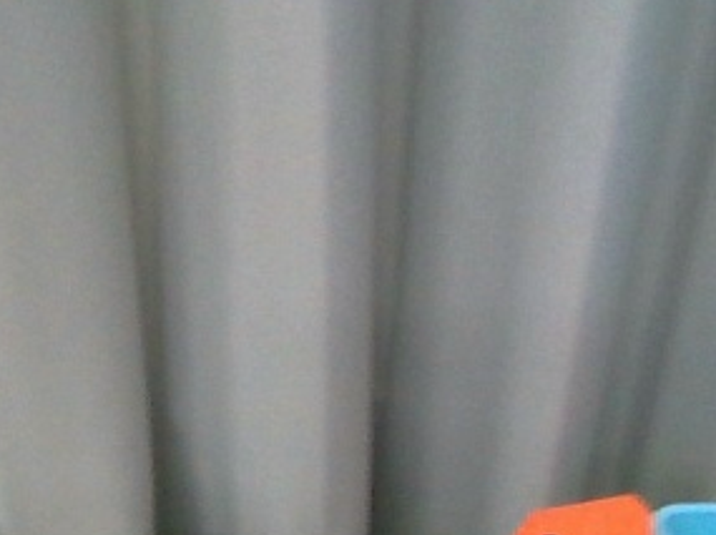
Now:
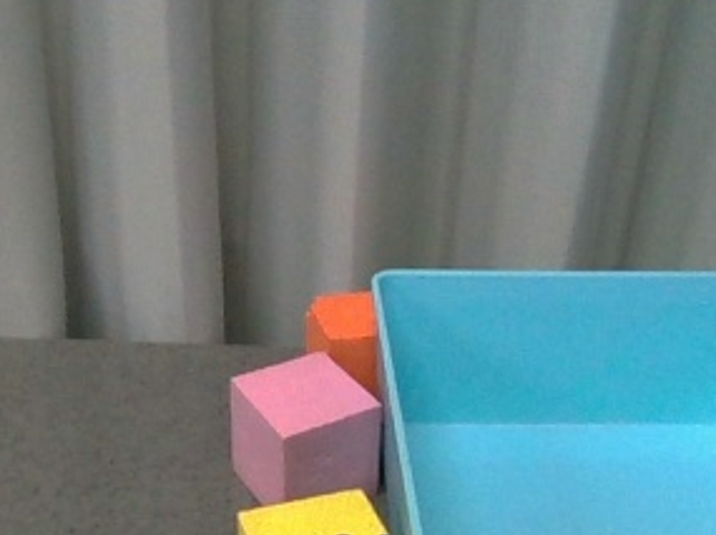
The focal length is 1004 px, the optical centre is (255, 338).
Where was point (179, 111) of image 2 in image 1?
[330, 254]
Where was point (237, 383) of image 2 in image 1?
out of view
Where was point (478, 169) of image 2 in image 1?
[712, 305]
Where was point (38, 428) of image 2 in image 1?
out of view
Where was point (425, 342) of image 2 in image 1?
out of view
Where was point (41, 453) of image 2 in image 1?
out of view
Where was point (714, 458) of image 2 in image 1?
out of view
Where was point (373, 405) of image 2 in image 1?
out of view
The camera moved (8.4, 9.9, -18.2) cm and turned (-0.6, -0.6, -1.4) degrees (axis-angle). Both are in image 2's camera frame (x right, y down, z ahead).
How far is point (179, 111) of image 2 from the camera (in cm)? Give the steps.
Same point in image 1: (330, 254)
Lens distortion: small
Corrected for the turn = (330, 254) rotated by (0.6, 0.6, 1.4) degrees = (343, 245)
Disparity in x = 343 − 179 = 164 px
Pixels from centre = 343 − 255 = 88 px
Depth = (focal length × move right − pixels from centre × move ahead) ÷ disparity = (1004 × 8.4 − 88 × (-18.2)) ÷ 164 = (8433.6 − (-1601.6)) ÷ 164 = 10035.2 ÷ 164 = 61.2 cm
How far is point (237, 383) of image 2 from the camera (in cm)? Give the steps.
Same point in image 1: out of view, so can't triangulate
Depth by eye ≈ 52.5 cm
